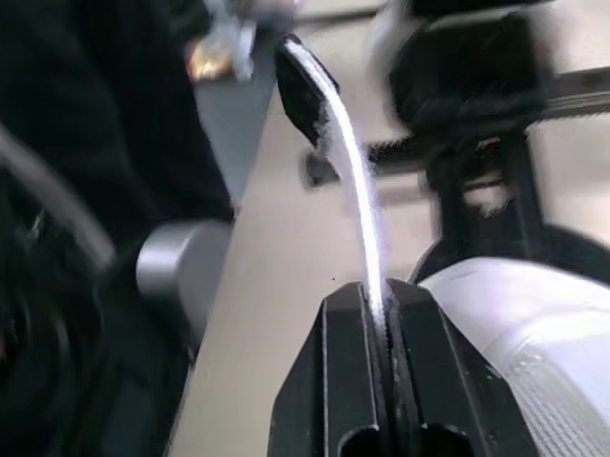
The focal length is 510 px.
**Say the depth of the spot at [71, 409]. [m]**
Estimated at 0.278 meters.

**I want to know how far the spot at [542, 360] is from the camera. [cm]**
It's roughly 9.3 centimeters from the lens.

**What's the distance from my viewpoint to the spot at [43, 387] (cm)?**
Approximately 26.6 centimeters.

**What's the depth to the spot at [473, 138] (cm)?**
Its depth is about 14.8 centimeters.

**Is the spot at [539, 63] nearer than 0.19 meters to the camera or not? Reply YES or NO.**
YES

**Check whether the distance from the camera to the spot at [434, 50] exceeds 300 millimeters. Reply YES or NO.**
NO

